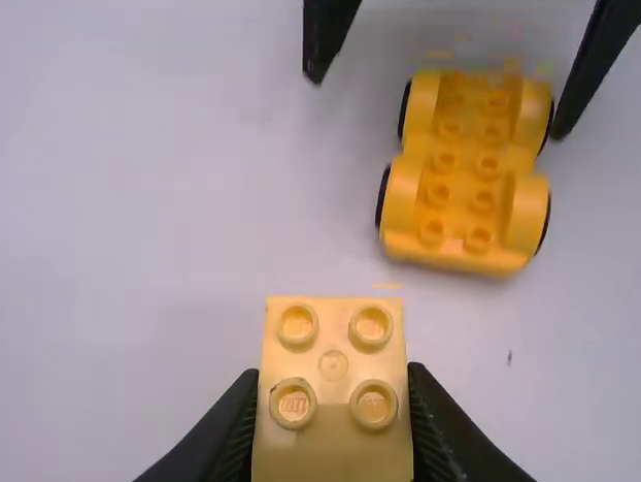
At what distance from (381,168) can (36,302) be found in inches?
6.43

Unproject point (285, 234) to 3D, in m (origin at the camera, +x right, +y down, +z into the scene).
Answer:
(-0.015, -0.003, 0.176)

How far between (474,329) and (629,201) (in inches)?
3.51

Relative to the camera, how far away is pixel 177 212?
189mm

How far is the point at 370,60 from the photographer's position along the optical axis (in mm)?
218

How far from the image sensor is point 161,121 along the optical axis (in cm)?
21.6

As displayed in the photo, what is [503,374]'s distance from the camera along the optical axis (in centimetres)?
14.1

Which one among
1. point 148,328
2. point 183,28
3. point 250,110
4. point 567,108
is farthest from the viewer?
point 183,28

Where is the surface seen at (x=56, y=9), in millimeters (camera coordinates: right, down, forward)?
(-177, -155, 273)

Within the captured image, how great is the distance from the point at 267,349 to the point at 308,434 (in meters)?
0.019

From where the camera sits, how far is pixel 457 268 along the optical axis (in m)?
0.149

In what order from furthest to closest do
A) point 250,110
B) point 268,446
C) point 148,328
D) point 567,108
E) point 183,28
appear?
1. point 183,28
2. point 250,110
3. point 148,328
4. point 567,108
5. point 268,446

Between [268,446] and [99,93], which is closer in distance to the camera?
[268,446]

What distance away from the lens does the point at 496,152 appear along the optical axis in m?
0.157

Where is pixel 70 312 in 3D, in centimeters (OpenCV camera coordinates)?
(-10.6, 3.0, 17.2)

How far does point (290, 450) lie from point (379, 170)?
0.134m

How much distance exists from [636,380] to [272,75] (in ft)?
0.697

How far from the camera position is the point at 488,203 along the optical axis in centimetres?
14.8

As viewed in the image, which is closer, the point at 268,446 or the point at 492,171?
the point at 268,446

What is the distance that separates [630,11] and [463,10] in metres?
0.129

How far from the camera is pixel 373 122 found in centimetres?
19.9

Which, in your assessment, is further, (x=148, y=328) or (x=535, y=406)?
(x=148, y=328)

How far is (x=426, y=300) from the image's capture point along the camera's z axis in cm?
15.6
